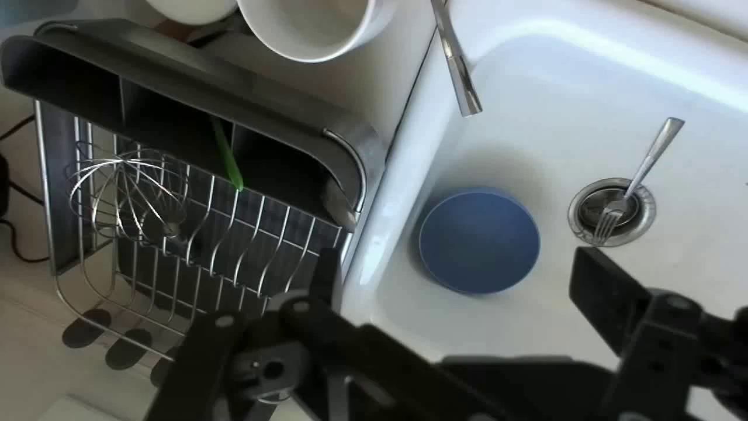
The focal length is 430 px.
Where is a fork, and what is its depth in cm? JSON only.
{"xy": [646, 161], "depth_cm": 57.3}
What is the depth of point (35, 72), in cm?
37.1
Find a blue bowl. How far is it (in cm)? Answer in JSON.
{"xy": [479, 242], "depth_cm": 62.1}
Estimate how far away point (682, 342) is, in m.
0.09
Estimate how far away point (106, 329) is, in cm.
53.7
